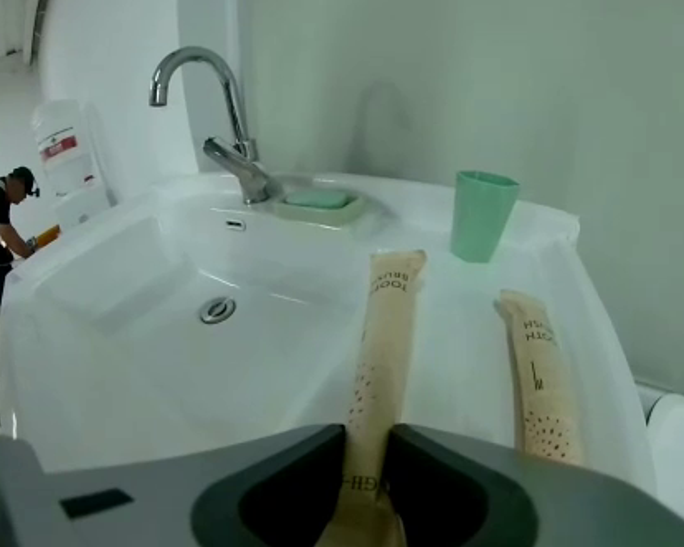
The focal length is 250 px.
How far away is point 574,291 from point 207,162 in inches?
30.18

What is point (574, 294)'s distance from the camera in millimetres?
182

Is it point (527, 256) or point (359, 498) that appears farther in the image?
point (527, 256)

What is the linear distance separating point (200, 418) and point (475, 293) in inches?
13.43

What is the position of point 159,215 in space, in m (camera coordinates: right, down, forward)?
(-0.434, -0.146, 0.535)

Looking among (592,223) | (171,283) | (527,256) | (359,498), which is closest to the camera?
(359,498)

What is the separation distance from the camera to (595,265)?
0.354m

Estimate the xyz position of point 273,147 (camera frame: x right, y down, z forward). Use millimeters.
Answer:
(-182, -331, 629)

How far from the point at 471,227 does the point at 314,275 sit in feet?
0.756

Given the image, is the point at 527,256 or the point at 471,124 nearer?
the point at 527,256

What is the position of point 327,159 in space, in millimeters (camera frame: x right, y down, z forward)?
(-36, -267, 571)

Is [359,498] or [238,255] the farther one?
[238,255]

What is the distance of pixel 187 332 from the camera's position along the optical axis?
37.4 cm

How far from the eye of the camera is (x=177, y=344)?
13.95 inches

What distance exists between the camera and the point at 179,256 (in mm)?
538

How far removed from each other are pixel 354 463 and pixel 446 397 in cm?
9.2

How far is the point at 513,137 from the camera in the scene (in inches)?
14.10

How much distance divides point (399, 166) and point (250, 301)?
392 mm

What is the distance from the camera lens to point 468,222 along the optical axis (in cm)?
26.2

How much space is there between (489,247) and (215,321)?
413 millimetres

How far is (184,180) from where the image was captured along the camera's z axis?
60.3cm

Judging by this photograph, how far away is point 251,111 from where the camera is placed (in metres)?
0.608

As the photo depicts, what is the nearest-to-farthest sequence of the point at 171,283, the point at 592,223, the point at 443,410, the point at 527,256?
the point at 443,410 → the point at 527,256 → the point at 592,223 → the point at 171,283
